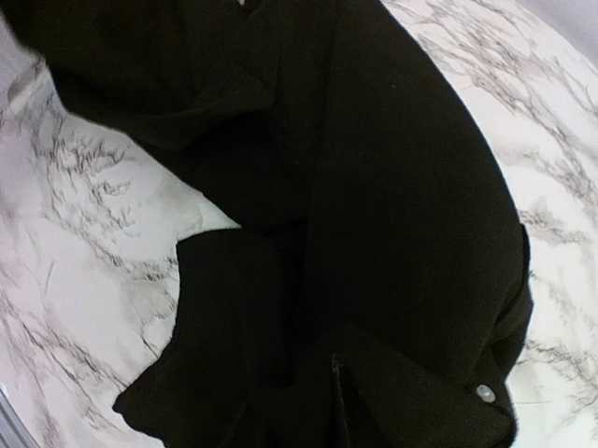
Along the camera's viewing axis, the point at (x=64, y=332) is 19 centimetres out.
distance from the point at (x=197, y=217) to the point at (x=340, y=140) is roughly 11 centimetres
The range from the camera to the point at (x=319, y=13) is 16 centimetres.
Between the point at (x=197, y=217) and the point at (x=284, y=101), the nearer to the camera turns out to be the point at (x=284, y=101).
From the camera's viewpoint, the farther of the point at (x=340, y=140) and the point at (x=234, y=170) is the point at (x=234, y=170).
Straight-line distance, the point at (x=234, y=170) to the point at (x=319, y=13): 11 centimetres.
From the lens, the point at (x=167, y=203) is about 21 centimetres away.
